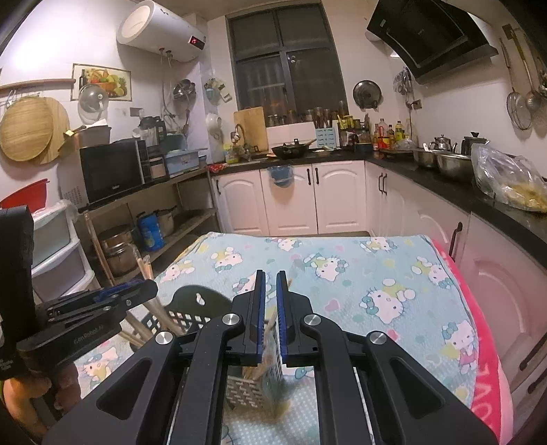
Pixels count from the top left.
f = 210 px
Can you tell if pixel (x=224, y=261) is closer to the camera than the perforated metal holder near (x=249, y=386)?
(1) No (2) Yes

1

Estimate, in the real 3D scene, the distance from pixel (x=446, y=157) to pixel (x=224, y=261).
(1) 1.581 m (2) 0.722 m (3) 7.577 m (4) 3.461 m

2

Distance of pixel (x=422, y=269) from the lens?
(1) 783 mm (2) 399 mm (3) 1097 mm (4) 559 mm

2

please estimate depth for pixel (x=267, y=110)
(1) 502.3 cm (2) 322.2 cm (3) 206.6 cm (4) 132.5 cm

3

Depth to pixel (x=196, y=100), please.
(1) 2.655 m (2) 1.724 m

2

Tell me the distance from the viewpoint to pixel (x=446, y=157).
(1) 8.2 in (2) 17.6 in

2

